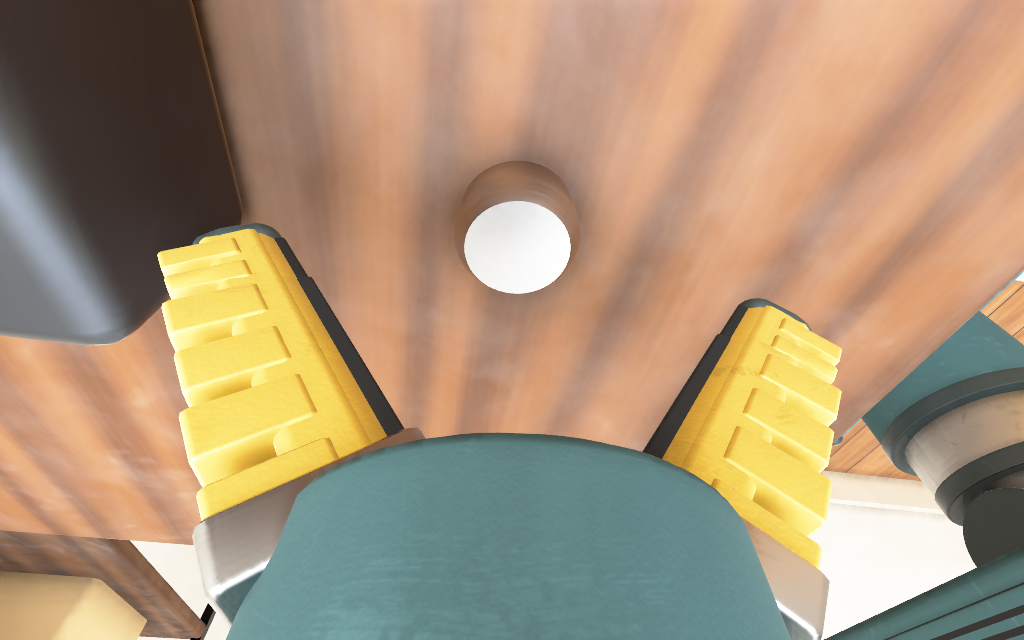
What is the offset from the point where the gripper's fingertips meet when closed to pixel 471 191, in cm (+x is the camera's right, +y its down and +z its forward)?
(-1.4, -4.1, 3.0)

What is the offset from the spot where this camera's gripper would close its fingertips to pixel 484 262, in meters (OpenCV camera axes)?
(-0.010, -0.017, 0.033)

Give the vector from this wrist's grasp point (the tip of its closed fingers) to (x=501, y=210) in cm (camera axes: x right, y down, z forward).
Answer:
(-0.4, -3.2, 2.1)

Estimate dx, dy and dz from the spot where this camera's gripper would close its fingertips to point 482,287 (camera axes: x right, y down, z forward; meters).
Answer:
(-0.013, -0.011, 0.070)

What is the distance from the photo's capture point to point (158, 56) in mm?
110

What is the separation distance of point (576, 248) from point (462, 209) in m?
0.041

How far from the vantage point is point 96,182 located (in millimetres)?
97

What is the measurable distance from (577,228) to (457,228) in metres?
0.041

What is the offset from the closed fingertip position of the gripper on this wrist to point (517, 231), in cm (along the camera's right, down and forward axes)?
(0.1, -2.6, 2.5)

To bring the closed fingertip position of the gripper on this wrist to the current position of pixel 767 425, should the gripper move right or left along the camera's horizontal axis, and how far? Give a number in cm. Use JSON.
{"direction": "right", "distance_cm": 4.5}

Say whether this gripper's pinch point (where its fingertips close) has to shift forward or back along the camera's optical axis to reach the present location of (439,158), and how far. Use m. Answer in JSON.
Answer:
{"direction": "forward", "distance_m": 0.034}

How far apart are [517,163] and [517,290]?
44mm

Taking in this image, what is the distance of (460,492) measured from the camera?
41 mm

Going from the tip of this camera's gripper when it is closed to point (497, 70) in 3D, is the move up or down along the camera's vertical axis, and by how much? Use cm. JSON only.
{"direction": "up", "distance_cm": 7.4}

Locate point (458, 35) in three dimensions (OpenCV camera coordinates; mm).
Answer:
(-16, -84, 129)

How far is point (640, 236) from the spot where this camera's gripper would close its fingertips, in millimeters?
79

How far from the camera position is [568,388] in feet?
0.752

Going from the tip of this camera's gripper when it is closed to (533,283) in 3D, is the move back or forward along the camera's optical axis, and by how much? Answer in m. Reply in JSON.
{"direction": "forward", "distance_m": 0.039}

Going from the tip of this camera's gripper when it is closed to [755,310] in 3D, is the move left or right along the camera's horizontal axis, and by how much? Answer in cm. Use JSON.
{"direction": "right", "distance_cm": 6.0}

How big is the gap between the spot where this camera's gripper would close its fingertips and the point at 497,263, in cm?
3.8
